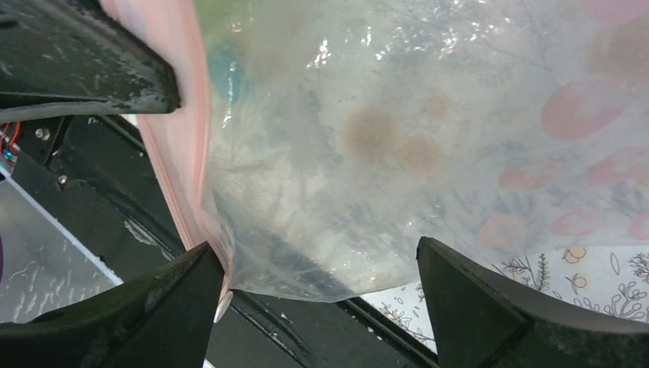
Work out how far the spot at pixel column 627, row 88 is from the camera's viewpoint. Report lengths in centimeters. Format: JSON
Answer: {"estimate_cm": 23.8}
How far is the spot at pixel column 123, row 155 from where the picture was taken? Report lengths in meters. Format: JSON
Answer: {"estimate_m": 0.378}
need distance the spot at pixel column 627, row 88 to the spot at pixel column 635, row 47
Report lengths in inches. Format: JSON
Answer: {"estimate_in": 1.0}
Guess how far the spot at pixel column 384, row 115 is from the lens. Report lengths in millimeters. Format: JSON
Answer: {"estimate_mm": 290}
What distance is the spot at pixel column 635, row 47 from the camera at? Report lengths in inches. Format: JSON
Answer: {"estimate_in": 9.3}
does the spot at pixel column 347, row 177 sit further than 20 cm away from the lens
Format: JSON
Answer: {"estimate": true}
